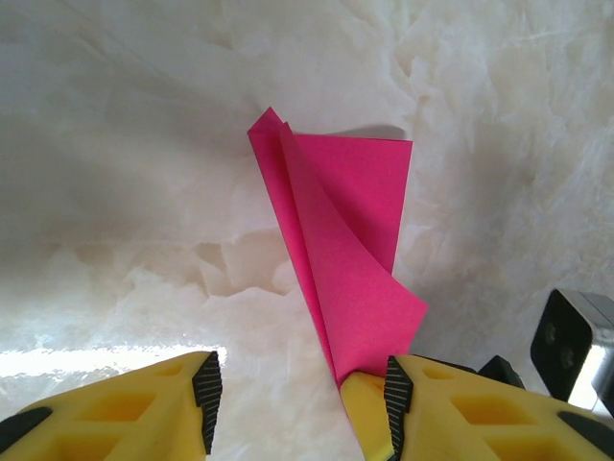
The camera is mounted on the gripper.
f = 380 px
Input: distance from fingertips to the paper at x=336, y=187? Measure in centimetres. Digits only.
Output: 8.5
